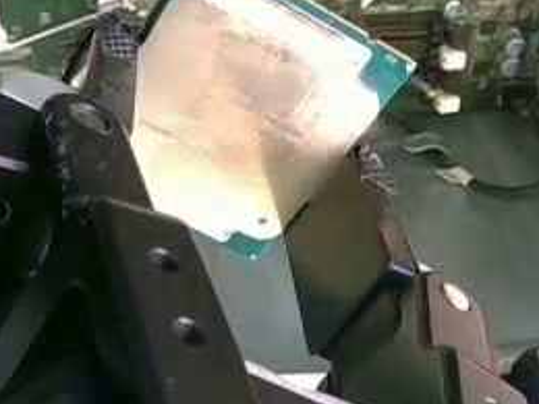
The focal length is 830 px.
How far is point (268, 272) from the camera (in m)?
0.279
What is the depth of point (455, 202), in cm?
30.9
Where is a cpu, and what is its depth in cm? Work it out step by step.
Position in the image: (260, 106)
Edges: (137, 47), (336, 164)
Apparent span = sqrt((336 - 137)**2 + (164 - 47)**2) = 231 px
Actual span ~ 4.2 cm
Distance from the camera = focal length * actual span / apparent span = 830 * 4.2 / 231 = 15.1 cm
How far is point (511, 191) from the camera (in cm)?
30.5
